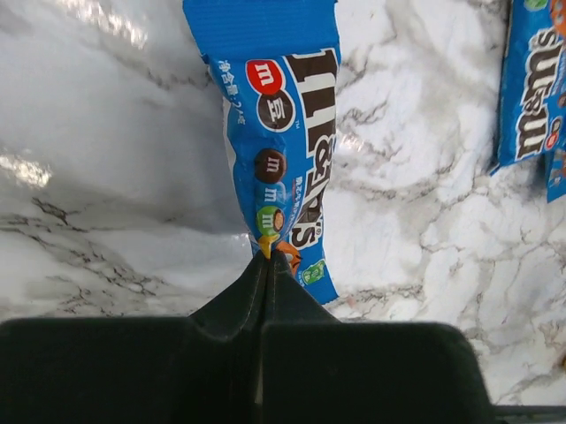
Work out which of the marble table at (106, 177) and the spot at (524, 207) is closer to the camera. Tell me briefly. The marble table at (106, 177) is in front.
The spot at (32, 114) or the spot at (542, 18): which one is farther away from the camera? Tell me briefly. The spot at (542, 18) is the more distant one.
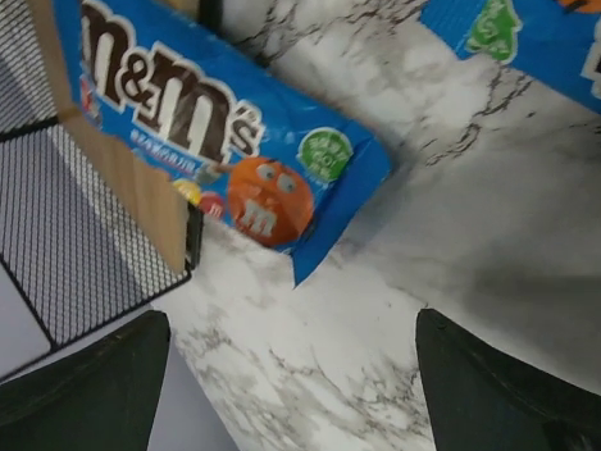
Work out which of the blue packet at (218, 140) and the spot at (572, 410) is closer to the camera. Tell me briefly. The spot at (572, 410) is in front.
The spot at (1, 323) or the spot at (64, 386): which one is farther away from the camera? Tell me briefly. The spot at (1, 323) is the more distant one.
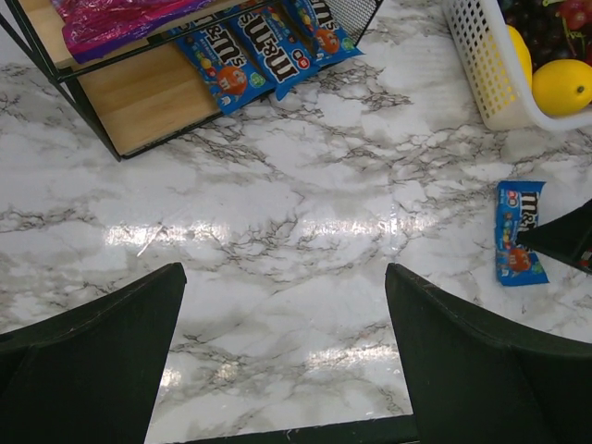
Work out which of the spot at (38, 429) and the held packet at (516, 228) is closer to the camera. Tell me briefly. The spot at (38, 429) is in front.
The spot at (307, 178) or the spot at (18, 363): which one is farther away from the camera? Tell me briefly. The spot at (307, 178) is the more distant one.
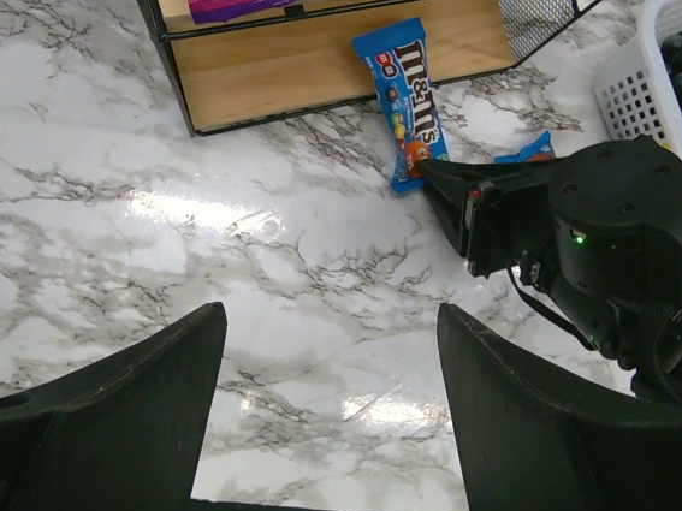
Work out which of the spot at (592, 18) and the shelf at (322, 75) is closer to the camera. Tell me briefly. The shelf at (322, 75) is in front.
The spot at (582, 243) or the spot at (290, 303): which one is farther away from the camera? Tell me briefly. The spot at (290, 303) is the more distant one.
